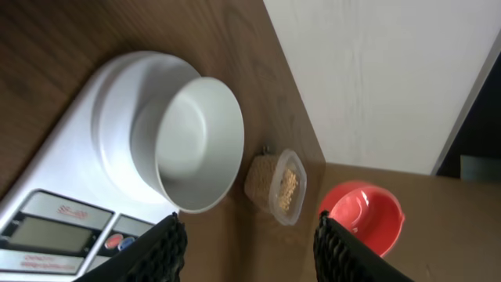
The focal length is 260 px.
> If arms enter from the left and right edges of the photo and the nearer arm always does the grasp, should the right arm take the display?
No.
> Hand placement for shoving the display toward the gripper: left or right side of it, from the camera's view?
Left.
